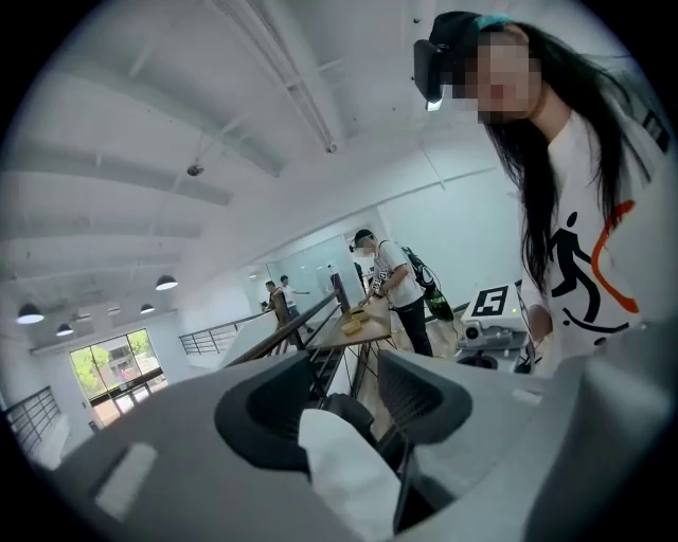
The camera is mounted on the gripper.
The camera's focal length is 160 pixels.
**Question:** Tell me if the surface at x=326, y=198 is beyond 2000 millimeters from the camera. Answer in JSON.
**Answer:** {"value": true}

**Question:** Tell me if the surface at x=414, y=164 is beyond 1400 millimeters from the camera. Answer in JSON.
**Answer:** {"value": true}

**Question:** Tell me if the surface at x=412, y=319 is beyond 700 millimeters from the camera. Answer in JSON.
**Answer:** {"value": true}

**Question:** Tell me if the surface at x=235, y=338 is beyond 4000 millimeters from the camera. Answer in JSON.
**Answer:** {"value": false}

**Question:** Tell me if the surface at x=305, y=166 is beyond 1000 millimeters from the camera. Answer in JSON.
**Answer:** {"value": true}

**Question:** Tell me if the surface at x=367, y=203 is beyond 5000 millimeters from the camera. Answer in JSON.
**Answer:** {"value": false}

